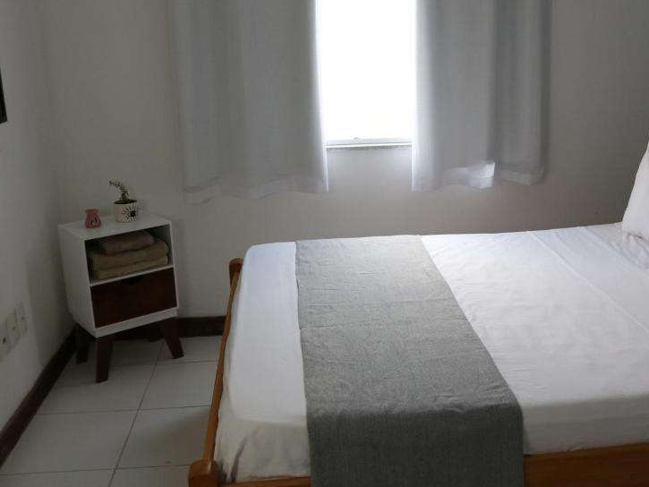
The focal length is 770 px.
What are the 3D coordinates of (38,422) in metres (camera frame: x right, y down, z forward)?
(-1.10, 0.69, 3.07)

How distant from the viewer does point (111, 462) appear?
2790 mm

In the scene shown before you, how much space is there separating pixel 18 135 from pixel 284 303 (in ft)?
4.49

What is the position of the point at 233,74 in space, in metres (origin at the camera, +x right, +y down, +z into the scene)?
(-0.40, -0.74, 3.40)

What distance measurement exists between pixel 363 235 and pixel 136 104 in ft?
4.00

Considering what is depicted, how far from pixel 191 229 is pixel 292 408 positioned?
1.89 meters

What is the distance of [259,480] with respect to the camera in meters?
1.92

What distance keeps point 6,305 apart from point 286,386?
1412mm

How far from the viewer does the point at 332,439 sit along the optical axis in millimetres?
1878

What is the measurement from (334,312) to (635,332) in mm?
917

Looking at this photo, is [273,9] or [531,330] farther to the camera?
[273,9]

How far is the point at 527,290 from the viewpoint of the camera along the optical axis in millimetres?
2616

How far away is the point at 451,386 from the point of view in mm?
1996

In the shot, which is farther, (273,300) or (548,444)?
(273,300)

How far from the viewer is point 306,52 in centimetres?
338

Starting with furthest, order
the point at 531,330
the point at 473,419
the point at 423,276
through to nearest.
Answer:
1. the point at 423,276
2. the point at 531,330
3. the point at 473,419

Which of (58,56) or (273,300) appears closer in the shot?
(273,300)

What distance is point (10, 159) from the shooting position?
9.97 feet

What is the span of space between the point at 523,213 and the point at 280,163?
4.00ft

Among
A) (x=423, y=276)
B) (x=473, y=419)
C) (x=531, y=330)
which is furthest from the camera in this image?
(x=423, y=276)

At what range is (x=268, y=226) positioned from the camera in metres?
3.70

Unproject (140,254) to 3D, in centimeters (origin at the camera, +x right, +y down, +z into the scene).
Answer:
(-77, 5, 332)

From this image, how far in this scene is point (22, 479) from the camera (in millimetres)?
2720
